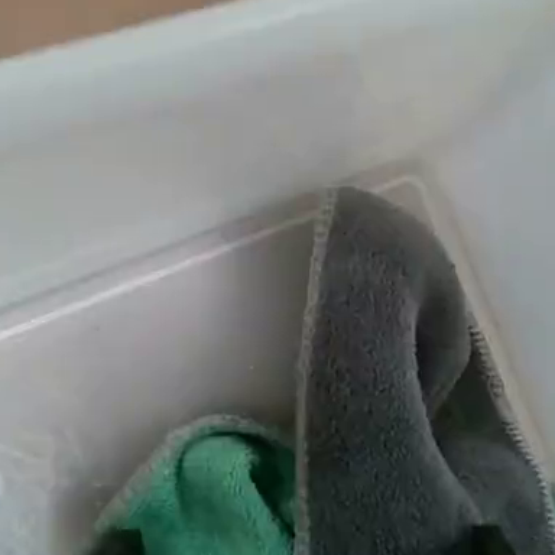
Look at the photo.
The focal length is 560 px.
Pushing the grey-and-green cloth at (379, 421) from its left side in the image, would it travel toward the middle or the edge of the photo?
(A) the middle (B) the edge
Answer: B
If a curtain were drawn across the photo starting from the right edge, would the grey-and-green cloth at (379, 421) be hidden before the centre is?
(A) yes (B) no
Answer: A
